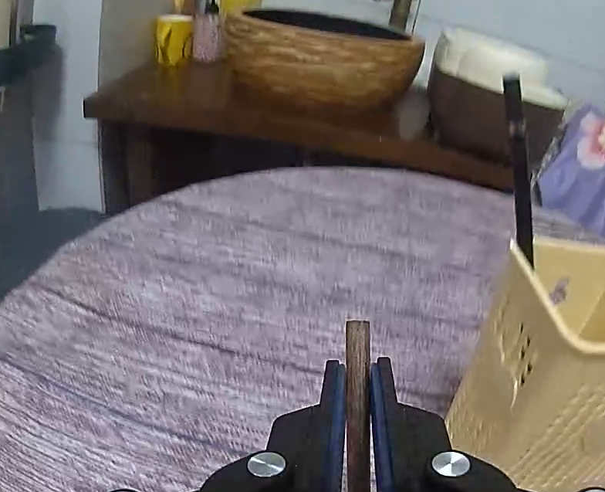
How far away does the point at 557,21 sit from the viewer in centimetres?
98.2

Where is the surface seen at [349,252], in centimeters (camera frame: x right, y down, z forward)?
(4.4, 0.6, 44.2)

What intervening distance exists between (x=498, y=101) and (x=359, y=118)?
0.796 ft

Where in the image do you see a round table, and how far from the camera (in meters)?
(203, 290), 0.372 meters

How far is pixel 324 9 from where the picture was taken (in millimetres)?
1051

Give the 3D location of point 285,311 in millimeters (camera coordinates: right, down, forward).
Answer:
(-13, 51, 365)

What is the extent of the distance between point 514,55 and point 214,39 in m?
0.647

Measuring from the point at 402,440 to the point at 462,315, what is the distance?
329mm

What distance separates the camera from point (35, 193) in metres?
0.919

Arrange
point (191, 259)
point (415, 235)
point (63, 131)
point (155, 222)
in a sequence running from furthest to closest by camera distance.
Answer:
point (63, 131) → point (415, 235) → point (155, 222) → point (191, 259)

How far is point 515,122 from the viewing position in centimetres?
17.5

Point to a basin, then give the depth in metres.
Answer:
[322,54], 0.706 metres

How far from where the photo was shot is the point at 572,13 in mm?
964

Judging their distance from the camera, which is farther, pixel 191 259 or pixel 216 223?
pixel 216 223

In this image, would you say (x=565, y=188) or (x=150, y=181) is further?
(x=150, y=181)

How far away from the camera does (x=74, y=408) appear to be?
26.0 cm

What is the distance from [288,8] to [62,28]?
55.1cm

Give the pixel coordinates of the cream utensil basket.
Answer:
(582, 415)

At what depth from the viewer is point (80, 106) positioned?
2.685 feet

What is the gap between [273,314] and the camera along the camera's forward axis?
0.360 m
